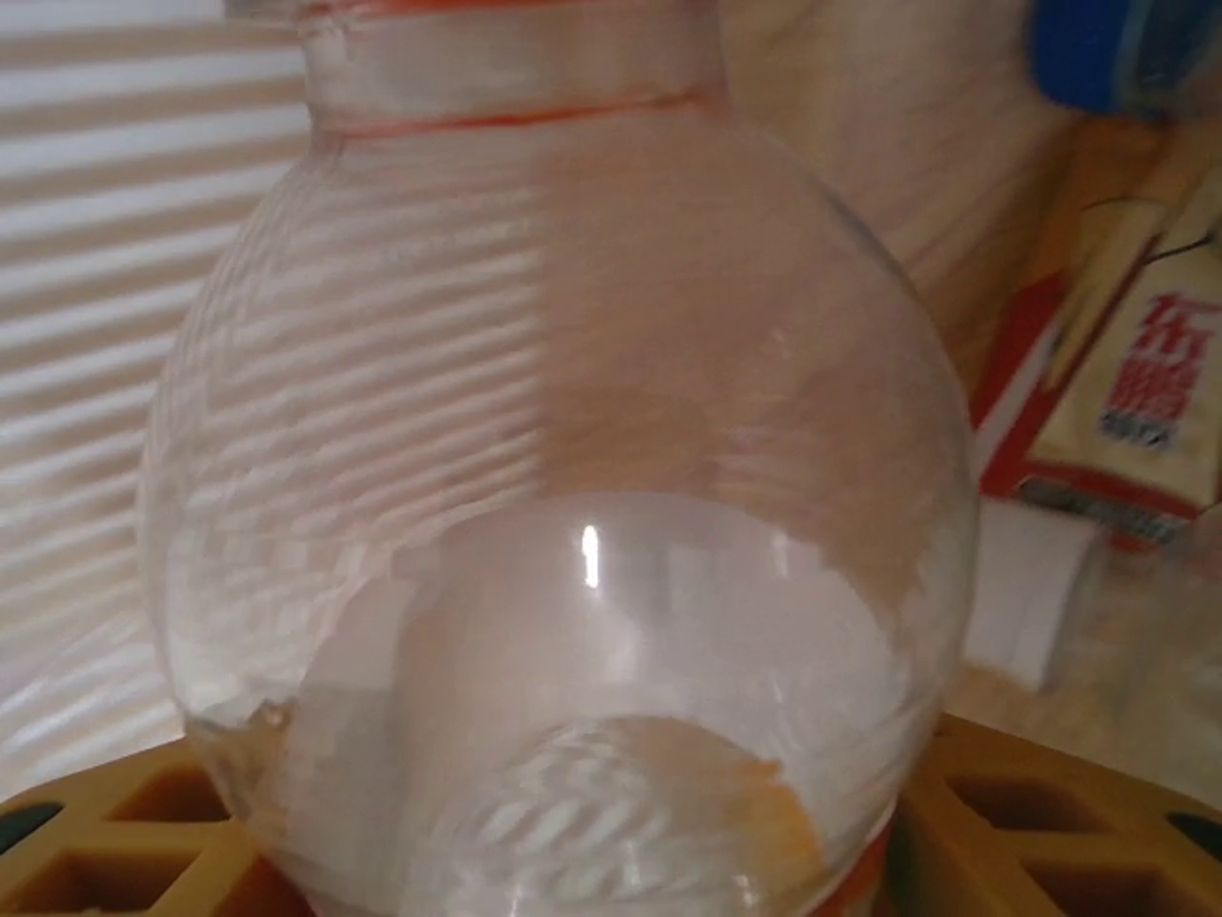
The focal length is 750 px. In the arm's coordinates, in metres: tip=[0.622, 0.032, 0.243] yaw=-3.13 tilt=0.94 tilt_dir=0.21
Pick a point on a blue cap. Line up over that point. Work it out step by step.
Blue cap: pixel (1112, 44)
Where the gripper would land: (1050, 442)
Error right in the picture ≈ -0.017 m (as if seen from straight overhead; perspective puts the point's pixel right of the landing spot)
Error up in the picture ≈ 0.065 m
Picture right, in the arm's axes = (cos(yaw), sin(yaw)) = (cos(-3.13), sin(-3.13)) = (-1.000, -0.012)
Picture up, in the arm's axes = (-sin(yaw), cos(yaw)) = (0.012, -1.000)
Move = error right × picture right + error up × picture up = -0.017 × (-1.000, -0.012) + 0.065 × (0.012, -1.000) = (0.018, -0.065) m
Target = tip + move = (0.622, 0.032) + (0.018, -0.065) = (0.640, -0.033) m
Distance to move = √(0.018² + (-0.065)²) = 0.067 m
Lined up before moving (within 0.02 m)? 0.067 ≥ 0.02, so no
